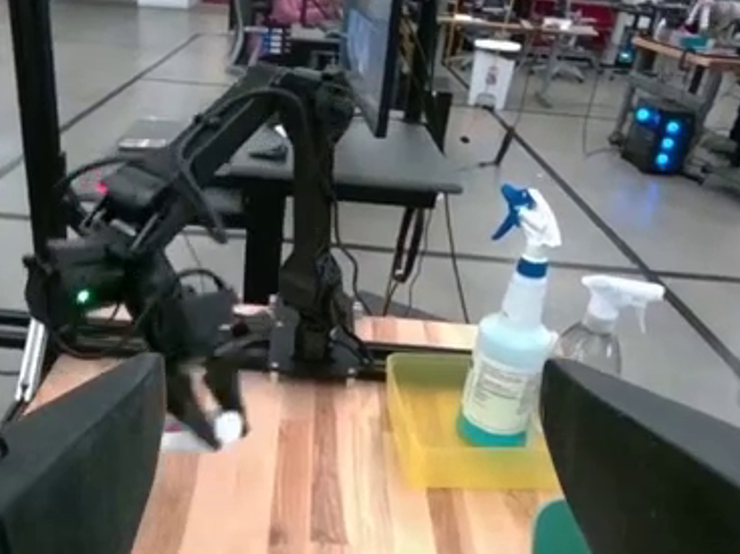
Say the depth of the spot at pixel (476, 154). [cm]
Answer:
528.5
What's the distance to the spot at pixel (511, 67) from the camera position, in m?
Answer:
6.306
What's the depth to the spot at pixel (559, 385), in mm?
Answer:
105
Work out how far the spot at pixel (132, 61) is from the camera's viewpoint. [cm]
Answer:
539.1
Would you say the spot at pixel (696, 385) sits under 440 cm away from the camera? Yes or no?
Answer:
yes
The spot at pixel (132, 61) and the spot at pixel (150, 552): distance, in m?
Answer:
5.519
